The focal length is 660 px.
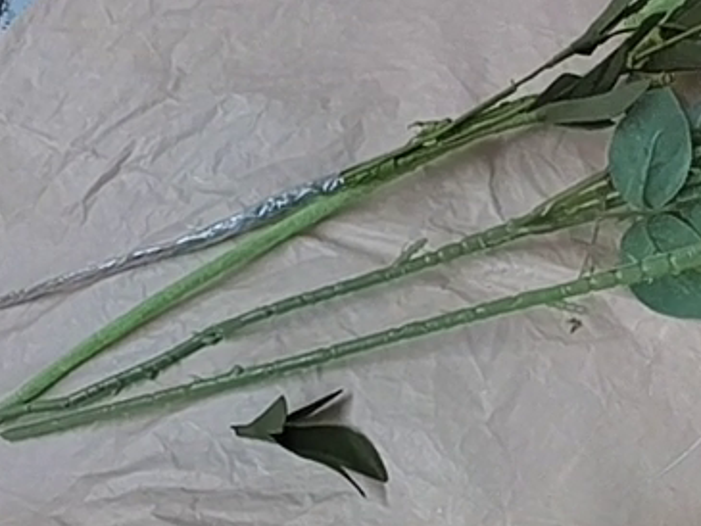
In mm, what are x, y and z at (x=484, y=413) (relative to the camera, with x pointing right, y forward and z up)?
(44, 209, -50)

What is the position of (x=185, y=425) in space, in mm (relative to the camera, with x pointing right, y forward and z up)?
(-64, 240, -61)

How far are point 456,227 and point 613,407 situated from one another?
9.1cm

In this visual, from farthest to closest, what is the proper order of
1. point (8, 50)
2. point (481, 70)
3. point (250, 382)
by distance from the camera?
point (8, 50), point (481, 70), point (250, 382)

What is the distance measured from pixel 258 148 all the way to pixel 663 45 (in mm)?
176

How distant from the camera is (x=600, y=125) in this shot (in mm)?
211

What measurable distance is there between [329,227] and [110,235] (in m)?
0.11

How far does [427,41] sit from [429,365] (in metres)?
0.16

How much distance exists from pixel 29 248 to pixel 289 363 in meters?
0.17

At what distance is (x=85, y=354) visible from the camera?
0.888 ft

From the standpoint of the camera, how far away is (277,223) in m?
0.27

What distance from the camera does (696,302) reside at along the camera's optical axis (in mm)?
202

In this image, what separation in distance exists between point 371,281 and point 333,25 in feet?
0.48

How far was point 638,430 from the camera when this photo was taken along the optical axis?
0.632 feet

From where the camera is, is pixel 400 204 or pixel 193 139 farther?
pixel 193 139

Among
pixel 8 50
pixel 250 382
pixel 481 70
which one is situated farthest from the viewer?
pixel 8 50

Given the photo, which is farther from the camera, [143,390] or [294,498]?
[143,390]

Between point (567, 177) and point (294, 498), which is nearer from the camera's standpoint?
point (294, 498)

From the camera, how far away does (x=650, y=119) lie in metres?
0.21

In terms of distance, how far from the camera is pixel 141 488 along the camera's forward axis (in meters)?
0.23

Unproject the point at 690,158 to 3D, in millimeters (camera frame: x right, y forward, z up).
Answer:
(120, 209, 38)

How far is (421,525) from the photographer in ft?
0.64

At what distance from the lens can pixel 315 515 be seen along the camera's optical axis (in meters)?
0.20
